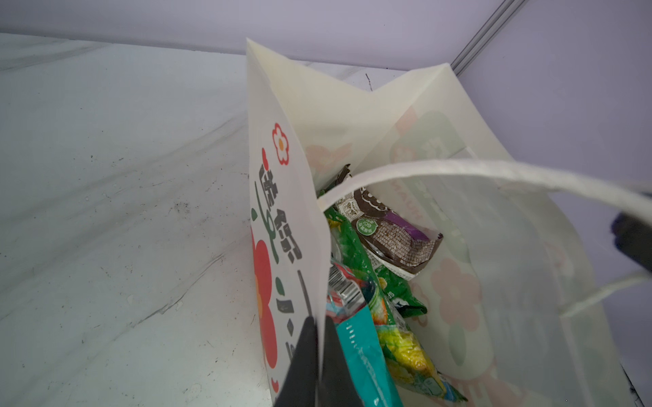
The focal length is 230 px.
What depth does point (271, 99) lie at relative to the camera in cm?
10.1

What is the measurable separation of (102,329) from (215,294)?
0.121 m

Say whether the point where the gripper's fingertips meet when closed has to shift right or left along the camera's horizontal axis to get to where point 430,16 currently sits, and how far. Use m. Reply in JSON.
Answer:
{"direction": "right", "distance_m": 0.263}

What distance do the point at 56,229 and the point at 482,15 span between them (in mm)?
918

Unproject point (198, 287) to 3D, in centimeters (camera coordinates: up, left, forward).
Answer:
(-11.0, 16.3, 30.8)

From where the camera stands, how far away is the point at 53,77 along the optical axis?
1.163 feet

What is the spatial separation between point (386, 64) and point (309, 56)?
0.730 ft

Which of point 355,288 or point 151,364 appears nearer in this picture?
point 355,288

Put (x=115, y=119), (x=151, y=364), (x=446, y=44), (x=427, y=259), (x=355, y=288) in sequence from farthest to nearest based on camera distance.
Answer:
(x=446, y=44) → (x=115, y=119) → (x=151, y=364) → (x=427, y=259) → (x=355, y=288)

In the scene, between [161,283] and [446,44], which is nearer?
[161,283]

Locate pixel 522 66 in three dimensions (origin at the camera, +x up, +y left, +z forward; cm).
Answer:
(30.1, -48.9, 55.4)

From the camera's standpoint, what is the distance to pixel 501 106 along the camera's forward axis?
603 mm

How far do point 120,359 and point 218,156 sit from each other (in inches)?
10.82

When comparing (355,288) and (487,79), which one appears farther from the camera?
(487,79)

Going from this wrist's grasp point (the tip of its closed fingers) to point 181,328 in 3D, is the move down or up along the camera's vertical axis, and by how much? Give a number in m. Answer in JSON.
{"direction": "down", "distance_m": 0.099}

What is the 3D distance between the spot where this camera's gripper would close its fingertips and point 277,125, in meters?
0.083

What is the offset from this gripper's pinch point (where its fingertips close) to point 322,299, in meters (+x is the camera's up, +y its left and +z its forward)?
(0.018, -0.001, -0.013)

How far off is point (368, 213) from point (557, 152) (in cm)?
61.1

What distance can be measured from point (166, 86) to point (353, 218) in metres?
0.418

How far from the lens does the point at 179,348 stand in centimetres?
27.9

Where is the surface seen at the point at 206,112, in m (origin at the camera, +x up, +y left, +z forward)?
(0.146, 0.202, 0.409)

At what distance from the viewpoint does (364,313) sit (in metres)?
0.126

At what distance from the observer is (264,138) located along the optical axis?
4.55 inches

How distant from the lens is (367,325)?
0.401 feet

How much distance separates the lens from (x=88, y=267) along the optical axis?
0.928 ft

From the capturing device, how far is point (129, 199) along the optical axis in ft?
1.059

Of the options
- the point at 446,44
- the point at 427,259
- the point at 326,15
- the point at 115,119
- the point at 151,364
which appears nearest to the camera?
the point at 427,259
